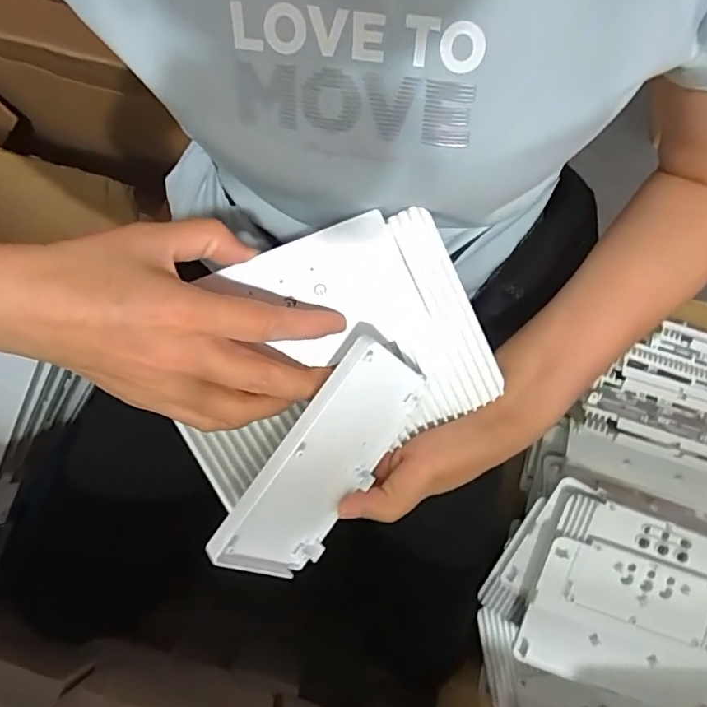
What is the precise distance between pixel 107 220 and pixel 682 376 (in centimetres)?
68.5

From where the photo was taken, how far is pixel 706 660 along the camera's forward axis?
0.50m

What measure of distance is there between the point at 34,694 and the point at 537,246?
587mm

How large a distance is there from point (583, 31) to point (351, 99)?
93 mm

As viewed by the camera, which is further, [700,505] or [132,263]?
[700,505]

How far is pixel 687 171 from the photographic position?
0.33 metres

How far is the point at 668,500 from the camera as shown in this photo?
1.913 feet

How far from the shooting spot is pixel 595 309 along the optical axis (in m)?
0.35

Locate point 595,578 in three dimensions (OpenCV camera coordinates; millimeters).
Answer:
(226, 209, 509)

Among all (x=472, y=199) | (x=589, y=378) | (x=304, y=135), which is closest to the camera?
(x=304, y=135)

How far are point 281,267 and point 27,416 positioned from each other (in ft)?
1.32

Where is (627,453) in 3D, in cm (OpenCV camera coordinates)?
(30.1, 10.9, 59.6)

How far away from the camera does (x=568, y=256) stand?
0.44 meters

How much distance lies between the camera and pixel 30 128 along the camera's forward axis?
1017 mm

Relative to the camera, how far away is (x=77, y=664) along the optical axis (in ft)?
1.76

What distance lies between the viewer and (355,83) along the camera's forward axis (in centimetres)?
22.7

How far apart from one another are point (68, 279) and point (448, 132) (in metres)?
0.18

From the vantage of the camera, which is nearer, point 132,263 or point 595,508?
point 132,263

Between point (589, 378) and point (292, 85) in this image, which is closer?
point (292, 85)

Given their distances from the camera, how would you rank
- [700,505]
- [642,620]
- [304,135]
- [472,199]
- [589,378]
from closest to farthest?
[304,135] → [472,199] → [589,378] → [642,620] → [700,505]

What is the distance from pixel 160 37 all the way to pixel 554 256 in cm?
32.0

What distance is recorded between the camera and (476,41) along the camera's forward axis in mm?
203

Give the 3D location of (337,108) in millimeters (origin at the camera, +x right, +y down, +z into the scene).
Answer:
(-7, -109, 235)
